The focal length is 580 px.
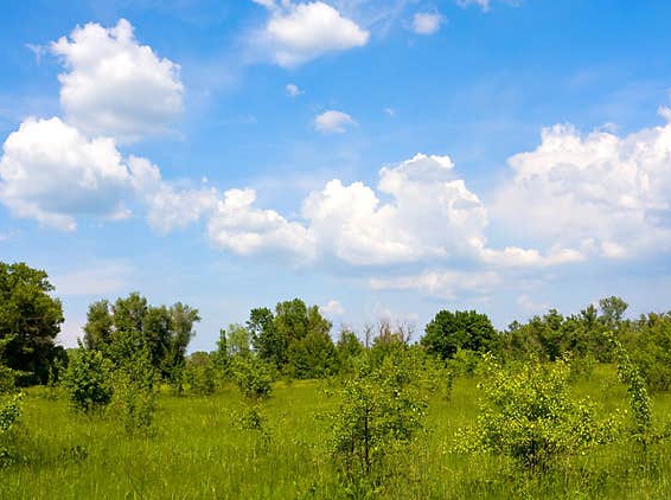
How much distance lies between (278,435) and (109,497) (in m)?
7.38

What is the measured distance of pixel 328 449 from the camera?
1011cm

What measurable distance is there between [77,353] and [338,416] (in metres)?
16.3

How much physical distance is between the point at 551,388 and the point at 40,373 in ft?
158

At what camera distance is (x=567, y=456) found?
9.02 m

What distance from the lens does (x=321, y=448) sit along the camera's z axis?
35.8 feet

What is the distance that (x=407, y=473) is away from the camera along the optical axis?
8842mm

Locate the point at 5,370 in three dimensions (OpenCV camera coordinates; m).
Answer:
(-7.03, 2.57, 12.06)

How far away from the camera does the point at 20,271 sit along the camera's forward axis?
47.8 meters

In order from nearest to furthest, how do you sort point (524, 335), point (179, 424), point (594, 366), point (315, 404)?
point (179, 424), point (315, 404), point (594, 366), point (524, 335)

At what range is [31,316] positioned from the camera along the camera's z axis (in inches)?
1822

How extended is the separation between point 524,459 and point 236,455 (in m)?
5.81

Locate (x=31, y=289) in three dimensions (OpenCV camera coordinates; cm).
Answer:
(-2495, 331, 4654)

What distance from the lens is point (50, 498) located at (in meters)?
7.92

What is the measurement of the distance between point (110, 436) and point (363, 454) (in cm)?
868

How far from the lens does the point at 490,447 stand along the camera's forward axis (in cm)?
917

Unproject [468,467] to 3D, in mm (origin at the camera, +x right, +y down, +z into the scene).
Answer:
(2334, 3850, 10454)

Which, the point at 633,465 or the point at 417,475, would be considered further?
the point at 633,465

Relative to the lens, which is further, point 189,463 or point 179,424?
point 179,424

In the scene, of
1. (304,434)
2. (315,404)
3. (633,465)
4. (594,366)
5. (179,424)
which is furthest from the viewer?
(594,366)

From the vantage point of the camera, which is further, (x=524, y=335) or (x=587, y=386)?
(x=524, y=335)

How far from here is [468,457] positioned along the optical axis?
11.4m

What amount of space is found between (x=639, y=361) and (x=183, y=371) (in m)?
26.1
